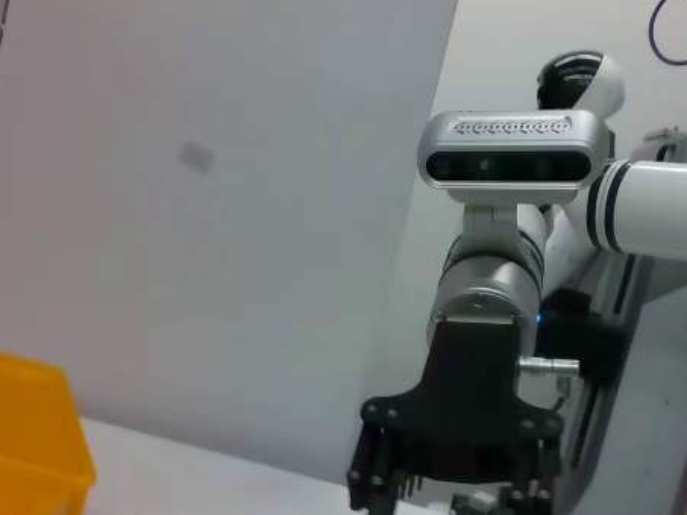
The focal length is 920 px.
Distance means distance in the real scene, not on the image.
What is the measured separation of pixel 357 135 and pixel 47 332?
0.35 m

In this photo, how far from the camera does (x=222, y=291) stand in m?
0.87

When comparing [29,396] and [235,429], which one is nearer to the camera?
[29,396]

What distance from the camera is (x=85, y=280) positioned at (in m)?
0.88

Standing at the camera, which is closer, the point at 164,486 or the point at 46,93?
the point at 164,486

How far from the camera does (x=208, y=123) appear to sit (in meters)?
0.86

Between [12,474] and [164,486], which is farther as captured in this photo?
[164,486]

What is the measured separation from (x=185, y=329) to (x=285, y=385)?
10.9cm

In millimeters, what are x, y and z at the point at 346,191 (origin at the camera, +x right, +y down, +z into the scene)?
(3, -61, 862)

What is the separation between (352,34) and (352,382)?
0.32 metres

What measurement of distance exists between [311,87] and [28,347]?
1.203 ft

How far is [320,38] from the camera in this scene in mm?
852

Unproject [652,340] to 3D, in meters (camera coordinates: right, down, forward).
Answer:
(0.671, 0.181, 2.020)

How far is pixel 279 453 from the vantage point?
0.88 metres

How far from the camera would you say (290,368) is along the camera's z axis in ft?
2.87

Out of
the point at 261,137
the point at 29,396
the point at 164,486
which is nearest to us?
the point at 29,396

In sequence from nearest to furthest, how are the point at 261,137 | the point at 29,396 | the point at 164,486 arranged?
the point at 29,396 → the point at 164,486 → the point at 261,137

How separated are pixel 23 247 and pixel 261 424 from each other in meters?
0.28

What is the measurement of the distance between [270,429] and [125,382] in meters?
0.15

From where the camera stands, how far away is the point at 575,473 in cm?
207.6

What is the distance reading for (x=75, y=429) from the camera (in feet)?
1.81

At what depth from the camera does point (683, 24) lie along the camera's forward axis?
2.52 meters

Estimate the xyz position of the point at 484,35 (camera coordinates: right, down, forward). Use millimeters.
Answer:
(380, -600, 2539)
